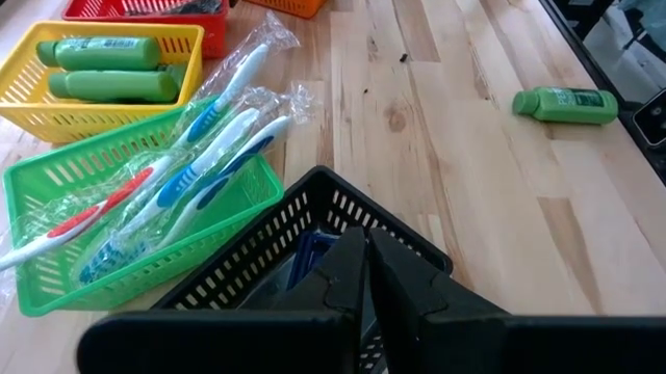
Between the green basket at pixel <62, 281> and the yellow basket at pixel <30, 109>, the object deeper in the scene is the yellow basket.
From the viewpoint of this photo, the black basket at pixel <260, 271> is 24.5 cm away.
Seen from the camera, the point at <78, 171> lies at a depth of 26.3 cm.
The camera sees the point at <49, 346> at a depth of 21.9 cm.
